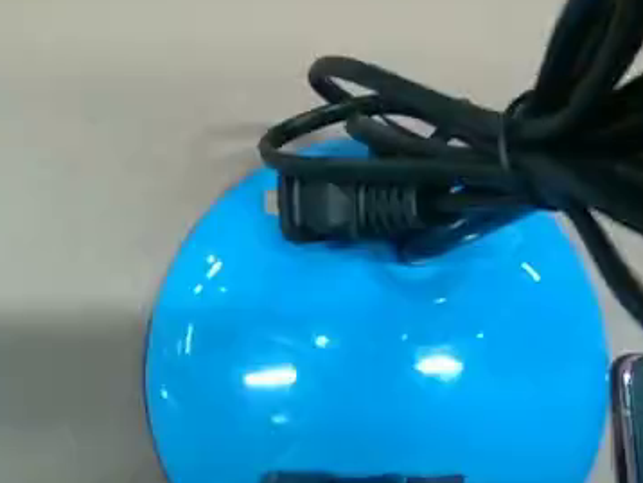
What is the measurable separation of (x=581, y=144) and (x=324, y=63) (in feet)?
0.243

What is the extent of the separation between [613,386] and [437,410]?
6.5cm

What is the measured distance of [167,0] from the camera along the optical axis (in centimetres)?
21.3

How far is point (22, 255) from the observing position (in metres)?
0.194

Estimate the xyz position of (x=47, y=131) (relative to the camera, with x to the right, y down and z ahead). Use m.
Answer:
(-0.075, -0.030, 0.201)

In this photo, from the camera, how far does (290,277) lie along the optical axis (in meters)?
0.195

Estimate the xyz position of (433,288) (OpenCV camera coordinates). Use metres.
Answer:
(0.032, 0.014, 0.198)

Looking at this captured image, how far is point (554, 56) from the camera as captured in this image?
88mm

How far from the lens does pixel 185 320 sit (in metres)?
0.193

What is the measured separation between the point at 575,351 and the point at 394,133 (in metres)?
0.105

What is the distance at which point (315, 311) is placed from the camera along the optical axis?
0.641ft

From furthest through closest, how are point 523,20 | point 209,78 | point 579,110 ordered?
point 523,20 > point 209,78 > point 579,110

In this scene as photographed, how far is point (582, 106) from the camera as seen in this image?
0.297 feet

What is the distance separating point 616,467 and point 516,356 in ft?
0.180

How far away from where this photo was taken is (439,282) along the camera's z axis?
7.79 inches

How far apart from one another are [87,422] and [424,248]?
0.337ft

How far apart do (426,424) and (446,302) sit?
0.119 feet

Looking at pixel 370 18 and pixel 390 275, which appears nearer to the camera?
pixel 390 275

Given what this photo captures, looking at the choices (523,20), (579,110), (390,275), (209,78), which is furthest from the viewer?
(523,20)

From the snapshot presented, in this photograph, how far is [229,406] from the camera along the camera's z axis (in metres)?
0.190

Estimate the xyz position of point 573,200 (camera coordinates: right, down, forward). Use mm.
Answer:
(36, -6, 97)

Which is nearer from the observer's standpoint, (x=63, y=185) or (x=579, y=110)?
(x=579, y=110)
